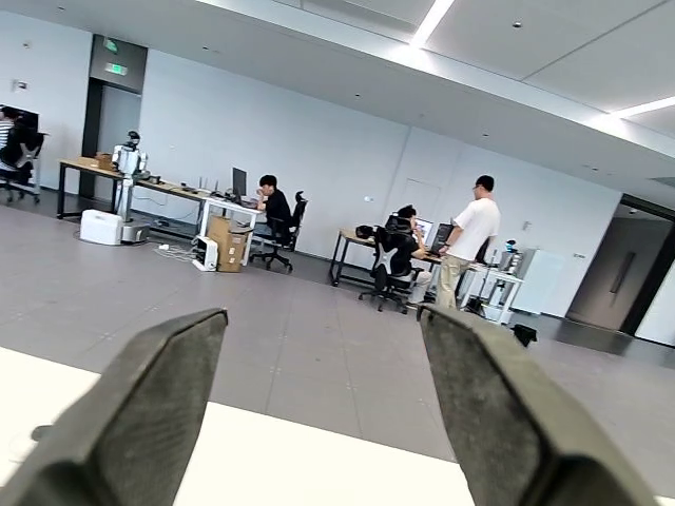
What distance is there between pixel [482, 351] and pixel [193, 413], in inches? 2.7 in
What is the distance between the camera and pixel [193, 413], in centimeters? 8.1 cm
